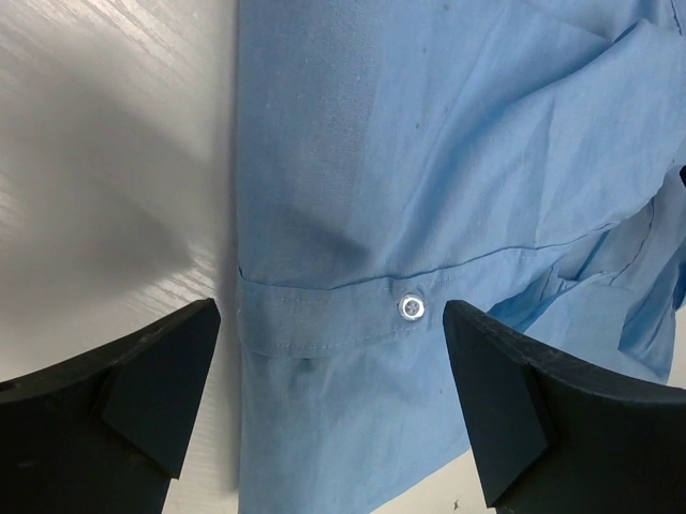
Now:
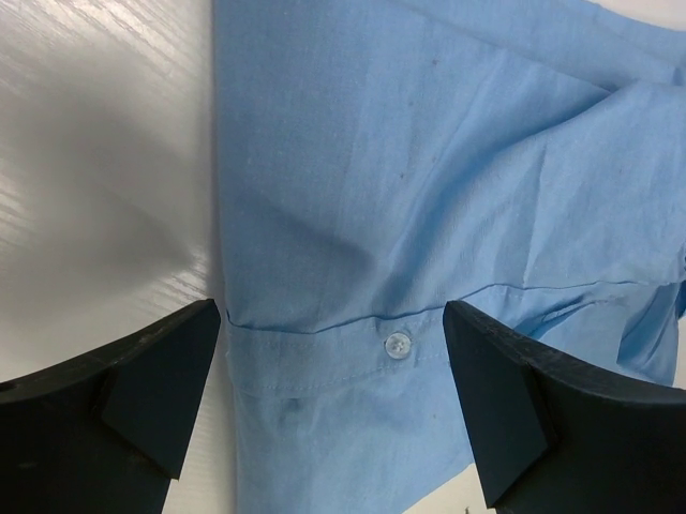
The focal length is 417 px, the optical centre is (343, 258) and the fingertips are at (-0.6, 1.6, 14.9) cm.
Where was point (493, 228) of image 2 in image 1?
[505, 187]
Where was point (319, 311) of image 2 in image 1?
[335, 267]
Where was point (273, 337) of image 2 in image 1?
[287, 293]
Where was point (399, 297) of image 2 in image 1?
[412, 255]
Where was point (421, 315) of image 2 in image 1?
[434, 274]
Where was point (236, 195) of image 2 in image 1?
[254, 142]
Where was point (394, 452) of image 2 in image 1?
[402, 424]
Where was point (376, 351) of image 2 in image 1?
[390, 313]
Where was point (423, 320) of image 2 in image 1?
[436, 280]
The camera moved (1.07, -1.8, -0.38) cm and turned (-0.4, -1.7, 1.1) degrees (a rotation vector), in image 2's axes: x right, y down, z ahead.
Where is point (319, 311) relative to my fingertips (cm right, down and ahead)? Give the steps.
In image 1: (335, 267)
Lens distortion: small
Corrected for the turn = (335, 267) rotated by (0.4, 1.7, -1.1) degrees = (348, 264)
Disparity in y = 264 - 311 = -47 px
Pixels from centre = 264 - 258 = 6 px
Depth = (focal length * move down - pixels from centre * move ahead) / disparity = (417 * (-1.8) - 6 * (-0.38)) / (-47) = (-750.6 - (-2.28)) / (-47) = -748.32 / (-47) = 15.9 cm
Right of the camera = (x - centre x) * depth / focal length = (319 - 343) * 15.9 / 417 = -0.9 cm
Down from the camera = (y - centre y) * depth / focal length = (311 - 258) * 15.9 / 417 = 2.0 cm
From the fingertips = (right, down, depth) - fingertips = (-0.9, 2.0, 15.9) - (-0.6, 1.6, 14.9) = (-0.3, 0.4, 1.0) cm
If I closed now, would that point be between the fingertips? yes
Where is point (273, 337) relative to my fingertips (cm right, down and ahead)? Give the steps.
In image 1: (287, 293)
Lens distortion: small
Corrected for the turn = (287, 293) rotated by (0.4, 1.7, -1.1) degrees = (300, 291)
Disparity in y = 291 - 337 = -46 px
Pixels from centre = 291 - 258 = 33 px
Depth = (focal length * move down - pixels from centre * move ahead) / disparity = (417 * (-1.8) - 33 * (-0.38)) / (-46) = (-750.6 - (-12.54)) / (-46) = -738.06 / (-46) = 16.0 cm
Right of the camera = (x - centre x) * depth / focal length = (273 - 343) * 16.0 / 417 = -2.7 cm
Down from the camera = (y - centre y) * depth / focal length = (337 - 258) * 16.0 / 417 = 3.0 cm
From the fingertips = (right, down, depth) - fingertips = (-2.7, 3.0, 16.0) - (-0.6, 1.6, 14.9) = (-2.1, 1.4, 1.1) cm
If I closed now, would that point be between the fingertips? maybe
